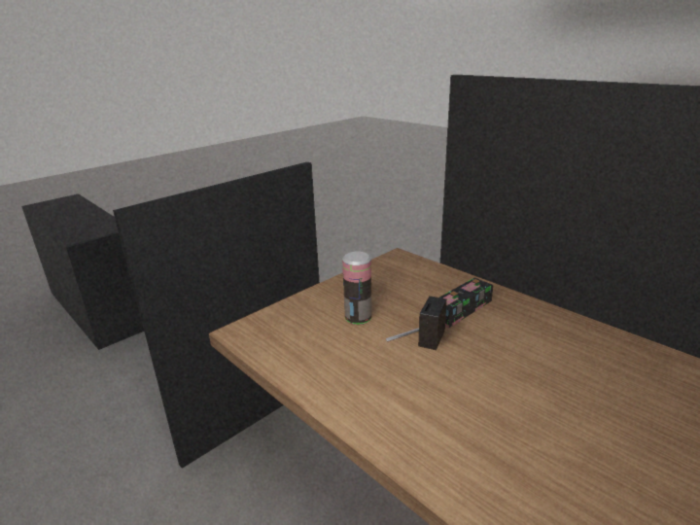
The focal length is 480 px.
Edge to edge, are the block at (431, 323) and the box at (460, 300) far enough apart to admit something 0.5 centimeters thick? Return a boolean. true
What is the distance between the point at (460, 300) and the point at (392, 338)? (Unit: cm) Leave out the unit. 15.4
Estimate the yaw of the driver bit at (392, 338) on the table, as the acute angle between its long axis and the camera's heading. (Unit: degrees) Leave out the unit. 65
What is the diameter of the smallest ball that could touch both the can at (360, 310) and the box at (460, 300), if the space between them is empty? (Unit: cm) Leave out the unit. 11.1
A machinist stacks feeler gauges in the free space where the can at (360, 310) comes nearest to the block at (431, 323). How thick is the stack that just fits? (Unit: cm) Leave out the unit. 10.7
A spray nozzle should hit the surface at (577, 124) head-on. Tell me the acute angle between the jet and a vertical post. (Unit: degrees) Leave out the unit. 90
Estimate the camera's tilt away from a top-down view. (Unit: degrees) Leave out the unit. 64
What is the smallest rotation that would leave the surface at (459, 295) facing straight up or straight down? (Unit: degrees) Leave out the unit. 0
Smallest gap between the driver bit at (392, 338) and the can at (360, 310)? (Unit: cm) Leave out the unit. 6.3
